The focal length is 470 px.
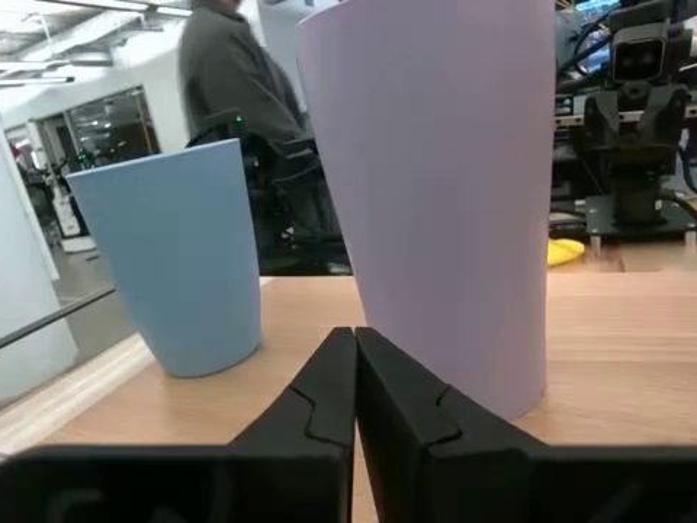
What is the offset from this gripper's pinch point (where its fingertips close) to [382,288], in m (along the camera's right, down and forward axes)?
(0.006, -0.012, 0.029)

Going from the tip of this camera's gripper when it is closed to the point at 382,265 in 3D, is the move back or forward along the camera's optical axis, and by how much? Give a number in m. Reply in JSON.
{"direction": "forward", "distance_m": 0.024}

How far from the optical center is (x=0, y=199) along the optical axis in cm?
204.5

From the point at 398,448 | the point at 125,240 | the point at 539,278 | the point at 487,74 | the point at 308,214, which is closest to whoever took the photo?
the point at 398,448

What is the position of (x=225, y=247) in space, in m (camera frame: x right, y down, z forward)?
(-0.053, -0.006, 0.200)

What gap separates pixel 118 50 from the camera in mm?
4033

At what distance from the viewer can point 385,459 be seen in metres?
0.079

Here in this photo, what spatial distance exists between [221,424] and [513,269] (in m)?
0.121

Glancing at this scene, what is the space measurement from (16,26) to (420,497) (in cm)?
514.4

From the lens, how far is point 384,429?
7.9 centimetres

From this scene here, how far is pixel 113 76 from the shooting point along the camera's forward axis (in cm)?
408.2

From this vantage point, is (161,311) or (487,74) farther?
(161,311)

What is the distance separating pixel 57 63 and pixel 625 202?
4.704 metres

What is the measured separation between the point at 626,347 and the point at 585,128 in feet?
1.472

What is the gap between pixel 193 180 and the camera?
0.184m

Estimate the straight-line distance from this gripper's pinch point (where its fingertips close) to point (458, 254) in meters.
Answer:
0.036

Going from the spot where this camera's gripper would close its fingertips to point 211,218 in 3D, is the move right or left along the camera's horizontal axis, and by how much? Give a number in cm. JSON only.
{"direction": "left", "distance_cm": 6.1}

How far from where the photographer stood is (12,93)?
3942 mm

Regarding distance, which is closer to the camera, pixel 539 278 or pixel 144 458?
pixel 144 458

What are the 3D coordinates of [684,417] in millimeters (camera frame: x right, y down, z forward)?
(98, 46, 143)

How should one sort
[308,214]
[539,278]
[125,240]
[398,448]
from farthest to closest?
[308,214], [125,240], [539,278], [398,448]

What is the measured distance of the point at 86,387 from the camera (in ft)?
0.743

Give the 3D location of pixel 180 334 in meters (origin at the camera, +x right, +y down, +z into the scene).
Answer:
(-0.074, 0.032, 0.202)

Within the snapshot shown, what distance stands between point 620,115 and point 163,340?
0.544 m

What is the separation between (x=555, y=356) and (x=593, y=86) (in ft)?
1.562

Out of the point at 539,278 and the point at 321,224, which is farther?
the point at 321,224

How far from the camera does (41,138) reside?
4.063 m
